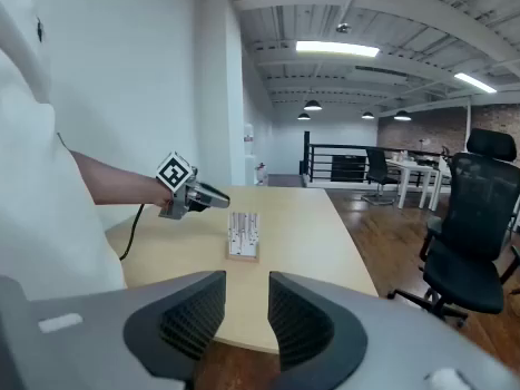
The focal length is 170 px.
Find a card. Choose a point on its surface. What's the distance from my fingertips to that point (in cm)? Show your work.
Where the fingertips would meet: at (237, 270), depth ≈ 10.7 cm
Card: at (243, 231), depth ≈ 48.3 cm
Forward = object depth - fingertip depth = 48.3 - 10.7 = 37.6 cm
Right of the fingertips ≈ -0.8 cm
Down from the fingertips ≈ 6.3 cm
Straight-line distance = √(forward² + right² + down²) = √(37.6² + (-0.8)² + 6.3²) = 38.1 cm
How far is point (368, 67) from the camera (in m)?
2.736
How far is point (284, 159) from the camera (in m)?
5.474
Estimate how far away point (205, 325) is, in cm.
8.5
